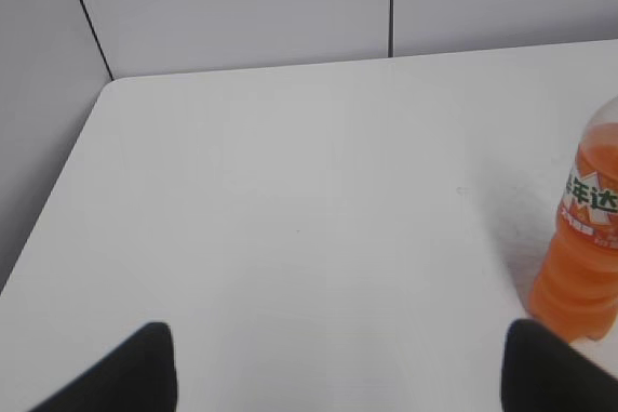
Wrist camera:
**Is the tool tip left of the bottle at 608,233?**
yep

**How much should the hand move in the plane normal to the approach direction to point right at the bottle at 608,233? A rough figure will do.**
right by 0.17 meters, down by 0.06 meters

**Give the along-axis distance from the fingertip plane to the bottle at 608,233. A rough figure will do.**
~0.21 meters

